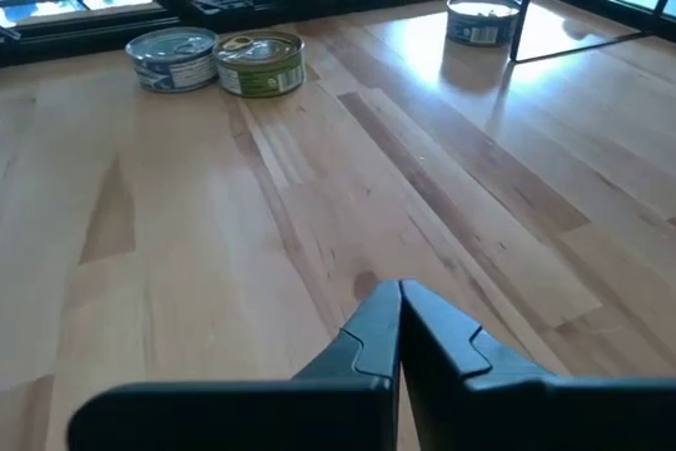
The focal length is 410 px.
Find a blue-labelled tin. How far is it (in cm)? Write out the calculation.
Location: (169, 51)
Opposite edges: (133, 60), (213, 60)
Span in the image = 213 − 133 = 80 px
True span ≈ 7.1 cm
Distance = focal length × true span / span in the image = 410 × 7.1 / 80 = 36.4 cm
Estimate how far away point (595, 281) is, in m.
0.225
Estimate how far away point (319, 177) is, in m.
0.295
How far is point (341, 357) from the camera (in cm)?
6.4
